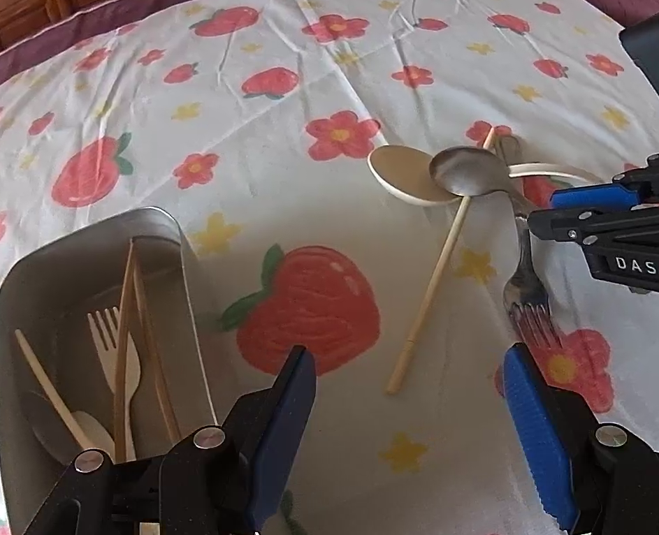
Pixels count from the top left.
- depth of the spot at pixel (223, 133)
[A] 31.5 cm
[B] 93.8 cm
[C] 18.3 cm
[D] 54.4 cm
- A
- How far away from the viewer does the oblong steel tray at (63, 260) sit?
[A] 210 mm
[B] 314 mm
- A
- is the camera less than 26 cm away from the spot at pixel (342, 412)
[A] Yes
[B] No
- A
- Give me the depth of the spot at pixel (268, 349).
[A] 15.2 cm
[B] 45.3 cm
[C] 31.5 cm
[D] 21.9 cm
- D
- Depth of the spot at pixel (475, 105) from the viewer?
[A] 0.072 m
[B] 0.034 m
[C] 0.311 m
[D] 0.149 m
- C
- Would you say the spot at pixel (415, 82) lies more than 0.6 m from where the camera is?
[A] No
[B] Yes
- A
